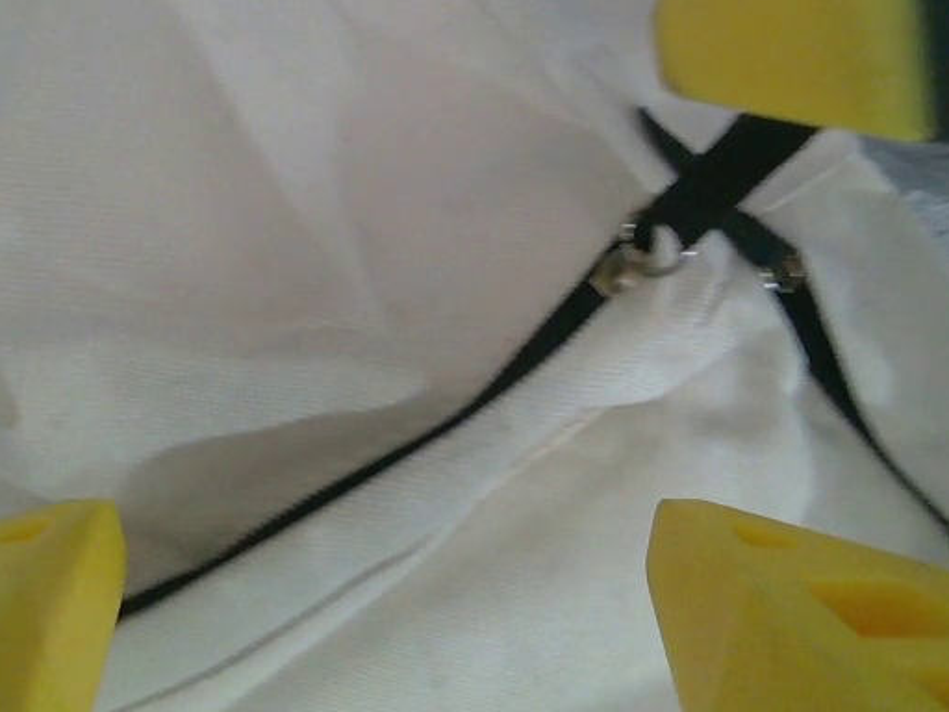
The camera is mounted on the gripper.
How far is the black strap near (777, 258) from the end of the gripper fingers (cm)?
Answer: Distance is 12.3 cm.
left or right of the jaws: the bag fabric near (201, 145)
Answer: Confirmed: left.
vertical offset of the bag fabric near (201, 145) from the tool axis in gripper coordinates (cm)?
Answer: Move the gripper 2.6 cm up.
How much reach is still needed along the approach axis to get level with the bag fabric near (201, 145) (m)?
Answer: Looks like 0.092 m.
